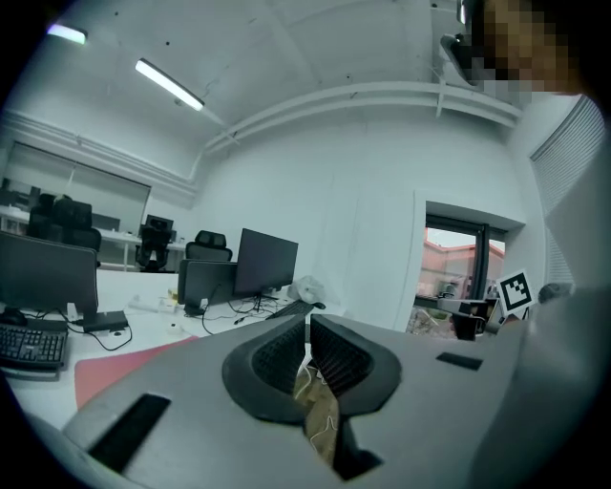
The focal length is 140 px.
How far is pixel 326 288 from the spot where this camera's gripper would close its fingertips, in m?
1.255

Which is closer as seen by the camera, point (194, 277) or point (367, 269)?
point (194, 277)

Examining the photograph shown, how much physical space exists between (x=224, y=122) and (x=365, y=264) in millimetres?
3481

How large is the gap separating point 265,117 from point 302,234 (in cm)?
187.5

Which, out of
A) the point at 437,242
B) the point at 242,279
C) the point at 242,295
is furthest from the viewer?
the point at 437,242

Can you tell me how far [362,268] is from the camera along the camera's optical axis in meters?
1.183

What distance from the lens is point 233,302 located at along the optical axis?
811mm

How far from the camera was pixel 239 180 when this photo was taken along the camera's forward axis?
2.201 meters

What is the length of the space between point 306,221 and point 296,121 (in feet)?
5.716

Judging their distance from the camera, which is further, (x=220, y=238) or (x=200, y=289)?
(x=220, y=238)

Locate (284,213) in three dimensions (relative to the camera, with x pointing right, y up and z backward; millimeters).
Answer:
(-267, 352, -1657)

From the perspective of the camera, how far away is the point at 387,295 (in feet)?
3.457

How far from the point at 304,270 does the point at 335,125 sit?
6.096 feet

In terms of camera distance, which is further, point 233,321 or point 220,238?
point 220,238

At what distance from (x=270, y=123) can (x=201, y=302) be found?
7.448 feet

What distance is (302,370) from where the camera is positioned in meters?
0.424

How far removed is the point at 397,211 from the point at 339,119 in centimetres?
146.7

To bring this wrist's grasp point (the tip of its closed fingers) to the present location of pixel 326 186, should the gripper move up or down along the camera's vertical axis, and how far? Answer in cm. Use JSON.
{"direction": "up", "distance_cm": 65.7}

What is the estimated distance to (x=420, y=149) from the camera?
3.483 ft

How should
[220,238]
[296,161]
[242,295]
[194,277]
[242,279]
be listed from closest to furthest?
[194,277] < [242,279] < [242,295] < [220,238] < [296,161]

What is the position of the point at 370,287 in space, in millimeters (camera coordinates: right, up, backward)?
(542, -371, -1125)

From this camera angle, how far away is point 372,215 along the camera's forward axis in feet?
3.969

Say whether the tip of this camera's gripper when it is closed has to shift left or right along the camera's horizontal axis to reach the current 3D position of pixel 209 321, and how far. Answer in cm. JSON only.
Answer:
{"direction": "left", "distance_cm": 45.9}

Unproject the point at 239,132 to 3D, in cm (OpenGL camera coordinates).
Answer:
(-116.5, 192.0, -197.8)

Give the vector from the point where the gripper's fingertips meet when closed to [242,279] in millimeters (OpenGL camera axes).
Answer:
(-354, -143, -619)

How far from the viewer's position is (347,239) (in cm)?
128.5

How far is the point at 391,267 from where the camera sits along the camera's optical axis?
3.527 ft
